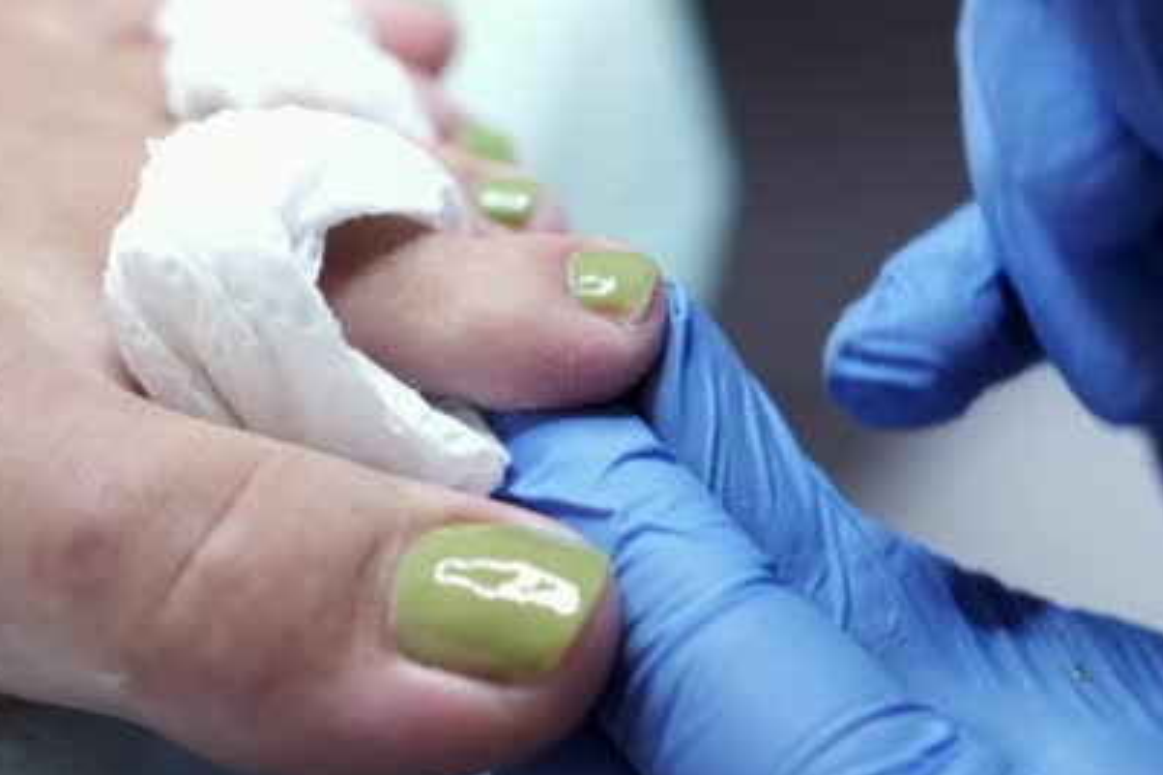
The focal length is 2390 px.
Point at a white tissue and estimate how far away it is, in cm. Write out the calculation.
Location: (265, 291)
Opposite edges: (175, 132), (471, 491)
Size in pixels = √((471 - 175)² + (491 - 132)²) = 465 px
Actual size ≈ 3.6 cm
Depth = focal length × actual size / size in pixels = 2390 × 3.6 / 465 = 18.5 cm
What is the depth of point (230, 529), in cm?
17.2
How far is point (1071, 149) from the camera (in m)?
0.185
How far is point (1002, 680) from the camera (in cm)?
19.7
